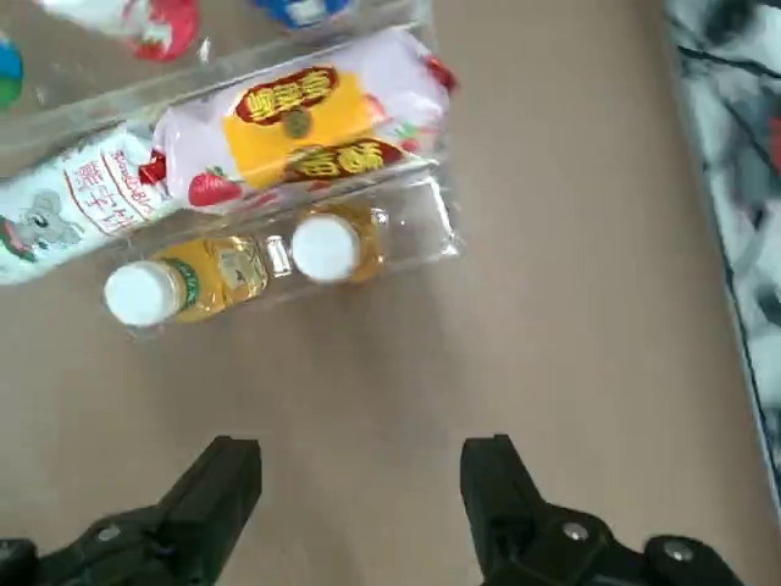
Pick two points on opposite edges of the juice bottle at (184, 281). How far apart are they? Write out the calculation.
Physical span ≈ 5.7 cm
Edge pixels: (171, 246), (198, 319)
Span in pixels = √((198 - 171)² + (319 - 246)²) = 78 px
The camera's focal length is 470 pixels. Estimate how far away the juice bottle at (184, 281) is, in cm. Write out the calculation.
Depth = focal length · physical span / span in pixels = 470 · 5.7 / 78 = 34.3 cm
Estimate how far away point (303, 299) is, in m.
0.454
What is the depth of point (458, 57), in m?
0.416
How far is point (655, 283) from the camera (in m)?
0.440
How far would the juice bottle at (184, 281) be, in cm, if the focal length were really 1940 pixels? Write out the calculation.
Depth = focal length · physical span / span in pixels = 1940 · 5.7 / 78 = 141.8 cm
